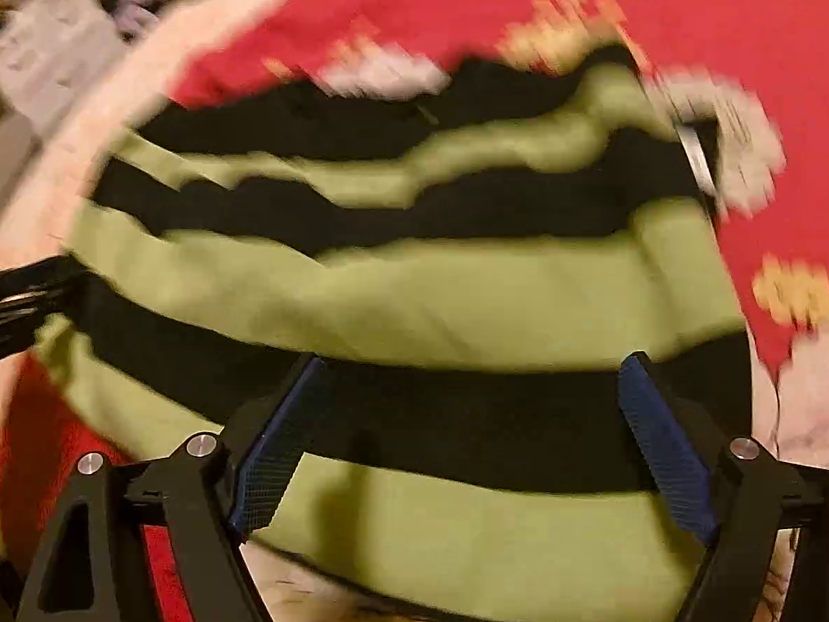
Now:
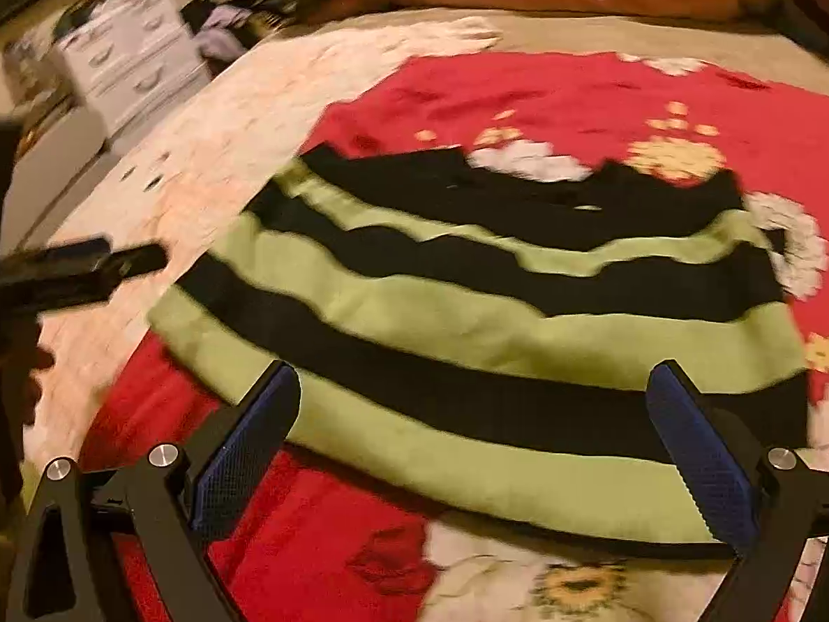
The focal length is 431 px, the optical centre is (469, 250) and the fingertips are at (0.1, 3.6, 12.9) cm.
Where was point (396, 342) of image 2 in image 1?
[180, 319]
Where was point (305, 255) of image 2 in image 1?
[115, 230]
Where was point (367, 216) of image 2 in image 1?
[186, 170]
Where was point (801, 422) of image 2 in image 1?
[745, 400]
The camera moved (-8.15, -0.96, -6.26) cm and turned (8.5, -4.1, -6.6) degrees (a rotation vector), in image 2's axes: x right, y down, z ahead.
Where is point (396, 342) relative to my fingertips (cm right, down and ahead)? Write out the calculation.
In image 1: (180, 319)
Lens distortion: too large to triangulate
Depth ≈ 22.7 cm
Right of the camera ≈ -4.0 cm
Down from the camera ≈ 5.0 cm
Offset = (right, down, depth) − fingertips = (-4.0, 5.0, 22.7) − (0.1, 3.6, 12.9) = (-4.1, 1.4, 9.8) cm
Between the fingers? no
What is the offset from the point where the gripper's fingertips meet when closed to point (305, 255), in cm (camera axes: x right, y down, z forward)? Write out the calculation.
In image 1: (115, 230)
Lens distortion: too large to triangulate
Depth ≈ 28.0 cm
Right of the camera ≈ -11.2 cm
Down from the camera ≈ 0.4 cm
Offset = (right, down, depth) − fingertips = (-11.2, 0.4, 28.0) − (0.1, 3.6, 12.9) = (-11.3, -3.2, 15.1) cm
Between the fingers? no
